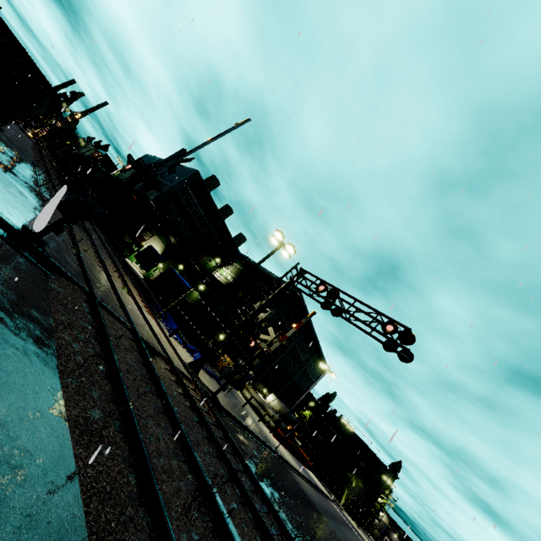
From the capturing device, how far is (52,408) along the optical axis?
3832mm

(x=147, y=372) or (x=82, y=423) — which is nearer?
(x=82, y=423)

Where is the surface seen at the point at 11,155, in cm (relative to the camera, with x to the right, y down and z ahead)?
(-1667, -742, 1741)

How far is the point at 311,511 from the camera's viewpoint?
1738 cm

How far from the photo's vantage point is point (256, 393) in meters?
38.3

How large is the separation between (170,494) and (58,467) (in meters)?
2.21

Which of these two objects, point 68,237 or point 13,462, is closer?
point 13,462

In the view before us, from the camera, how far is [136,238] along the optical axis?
29.0m

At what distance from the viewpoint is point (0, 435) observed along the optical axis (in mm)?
2861

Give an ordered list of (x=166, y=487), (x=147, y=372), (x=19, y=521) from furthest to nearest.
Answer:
(x=147, y=372)
(x=166, y=487)
(x=19, y=521)

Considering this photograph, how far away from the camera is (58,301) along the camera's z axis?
6.57 m

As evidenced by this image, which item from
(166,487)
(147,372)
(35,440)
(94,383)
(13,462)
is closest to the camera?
(13,462)

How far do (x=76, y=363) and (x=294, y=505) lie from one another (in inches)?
577

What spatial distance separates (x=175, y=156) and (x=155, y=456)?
27.1ft

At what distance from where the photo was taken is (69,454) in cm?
350

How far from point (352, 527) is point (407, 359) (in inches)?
1775

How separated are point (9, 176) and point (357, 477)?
72.0 meters

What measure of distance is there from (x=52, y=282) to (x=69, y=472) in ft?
18.0

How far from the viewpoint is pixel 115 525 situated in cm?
322

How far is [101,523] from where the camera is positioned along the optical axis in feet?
10.2

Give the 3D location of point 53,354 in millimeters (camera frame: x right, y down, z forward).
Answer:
(-3879, 1505, 4840)

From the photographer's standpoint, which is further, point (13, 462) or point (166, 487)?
point (166, 487)

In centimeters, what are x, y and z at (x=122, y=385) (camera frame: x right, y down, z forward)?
(-300, 233, 550)
